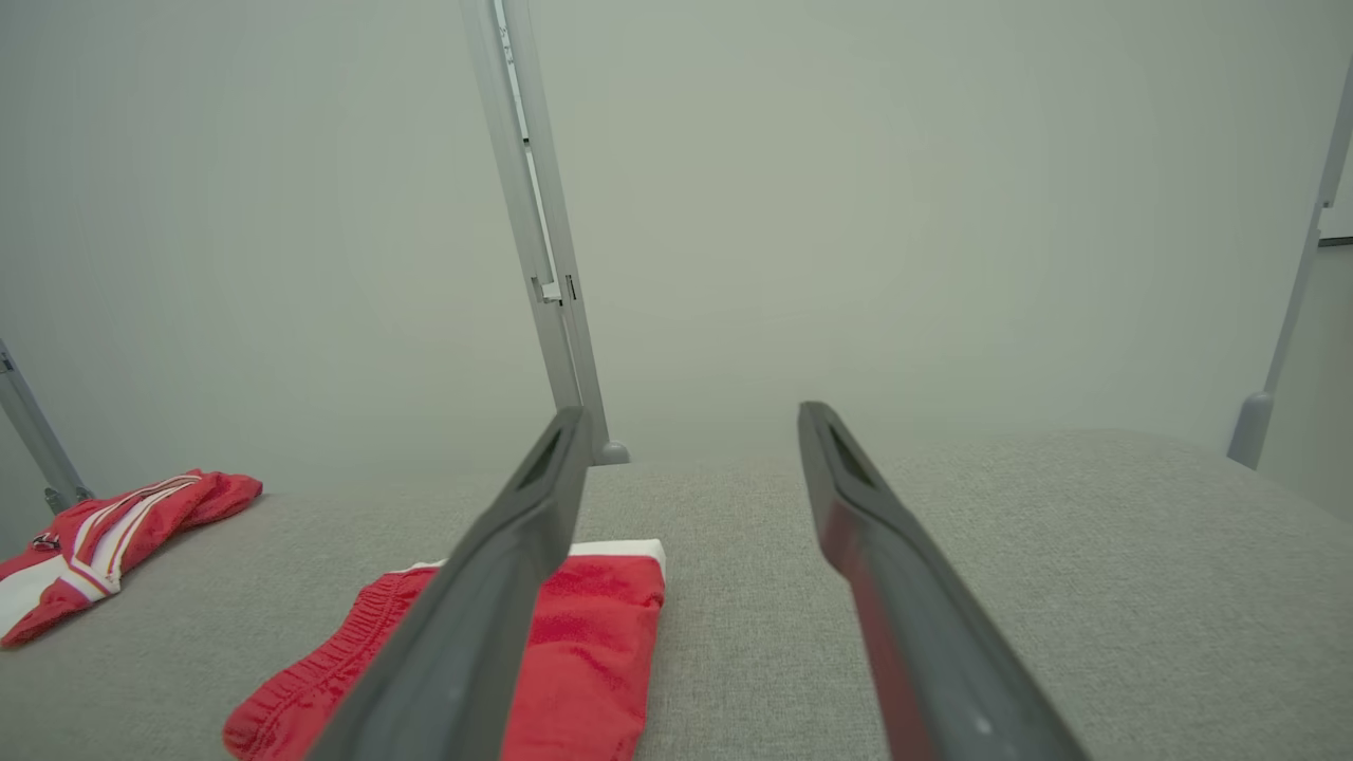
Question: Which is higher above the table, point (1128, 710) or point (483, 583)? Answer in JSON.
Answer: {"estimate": "point (483, 583)"}

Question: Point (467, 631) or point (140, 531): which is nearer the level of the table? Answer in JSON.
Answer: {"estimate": "point (140, 531)"}

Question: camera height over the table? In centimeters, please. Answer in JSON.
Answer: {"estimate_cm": 22.6}

